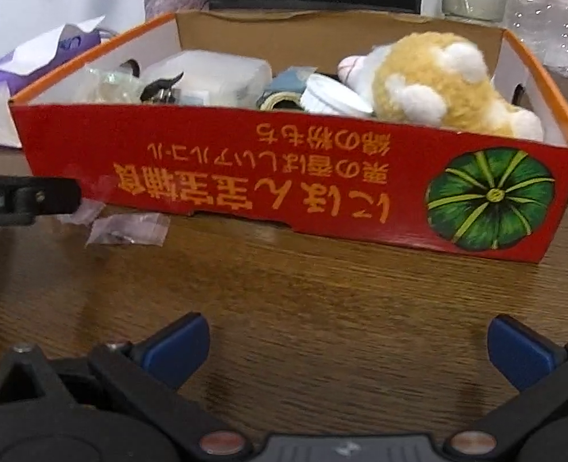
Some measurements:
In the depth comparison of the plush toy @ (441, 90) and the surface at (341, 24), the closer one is the plush toy @ (441, 90).
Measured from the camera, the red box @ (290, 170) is 20 cm away.
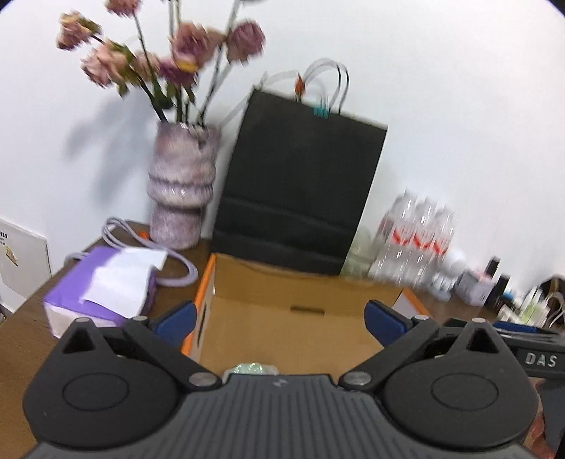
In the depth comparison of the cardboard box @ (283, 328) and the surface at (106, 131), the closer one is the cardboard box @ (283, 328).
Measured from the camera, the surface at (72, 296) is 21 cm away.
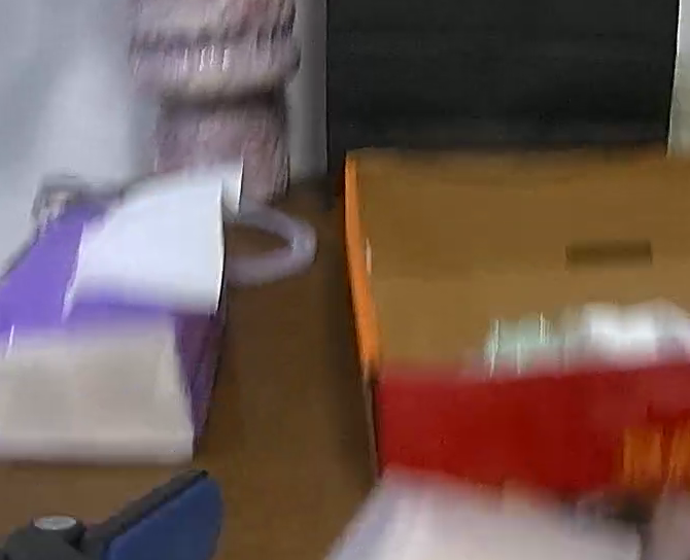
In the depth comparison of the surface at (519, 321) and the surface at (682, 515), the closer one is the surface at (682, 515).
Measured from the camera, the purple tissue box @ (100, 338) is 30 cm away.
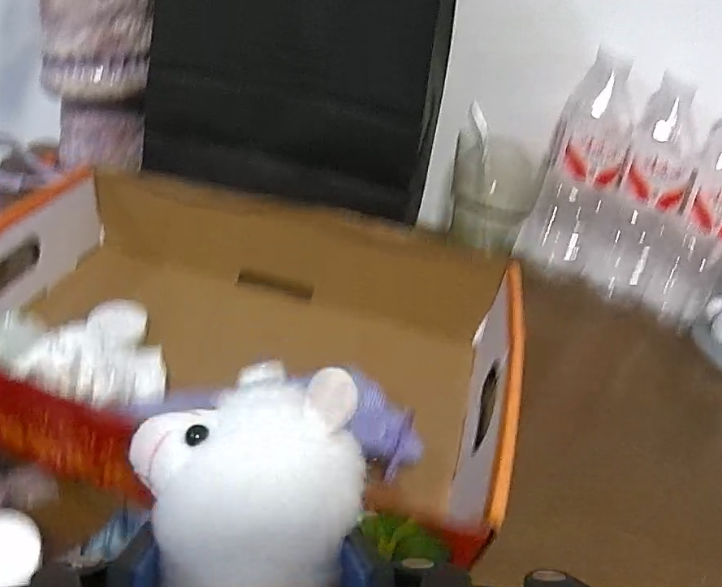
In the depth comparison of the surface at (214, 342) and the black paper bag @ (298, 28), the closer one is the surface at (214, 342).
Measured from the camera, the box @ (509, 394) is 29 cm away.
